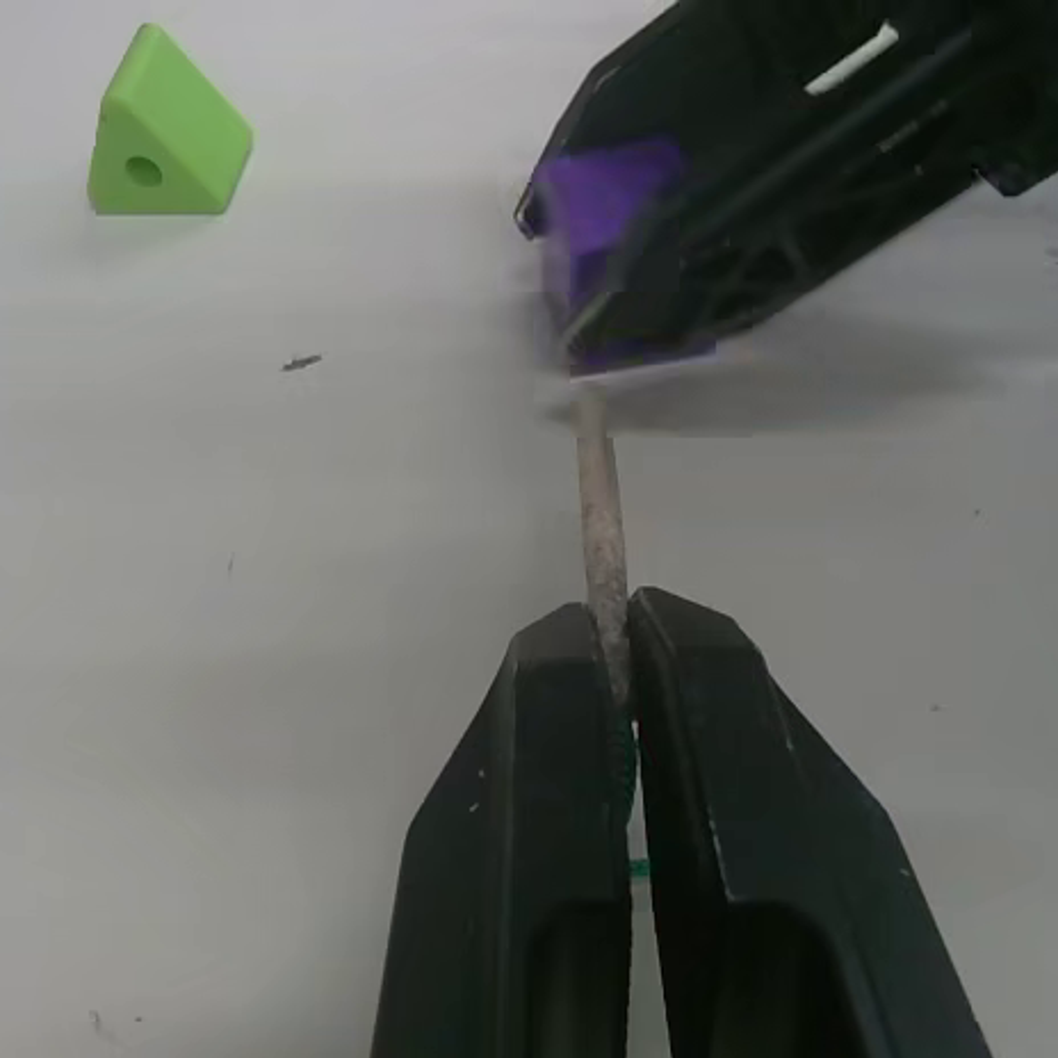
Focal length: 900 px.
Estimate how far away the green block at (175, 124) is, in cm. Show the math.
True size ≈ 3.3 cm
Edge pixels: (160, 212), (188, 57)
Size in pixels = √((188 - 160)² + (212 - 57)²) = 158 px
Depth = focal length · true size / size in pixels = 900 · 3.3 / 158 = 18.8 cm
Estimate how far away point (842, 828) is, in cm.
6.4
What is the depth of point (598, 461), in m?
0.122
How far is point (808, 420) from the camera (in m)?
0.156
